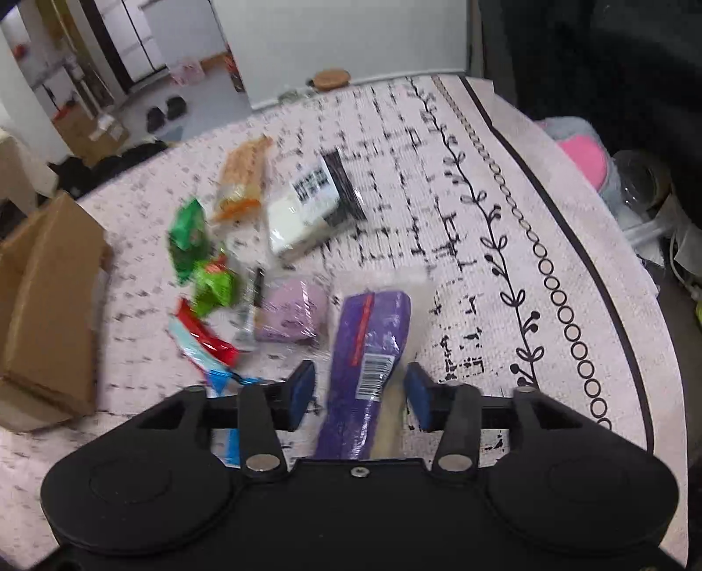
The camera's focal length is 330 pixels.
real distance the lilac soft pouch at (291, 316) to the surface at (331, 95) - 27.7 centimetres
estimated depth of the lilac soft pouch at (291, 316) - 18.1 centimetres
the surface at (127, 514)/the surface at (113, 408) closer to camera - the surface at (127, 514)
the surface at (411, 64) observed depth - 108.5 centimetres
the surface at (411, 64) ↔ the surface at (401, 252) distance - 125.7 centimetres
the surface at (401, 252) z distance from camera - 20.7 centimetres
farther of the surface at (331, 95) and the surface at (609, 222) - the surface at (331, 95)
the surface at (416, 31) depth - 95.3 centimetres
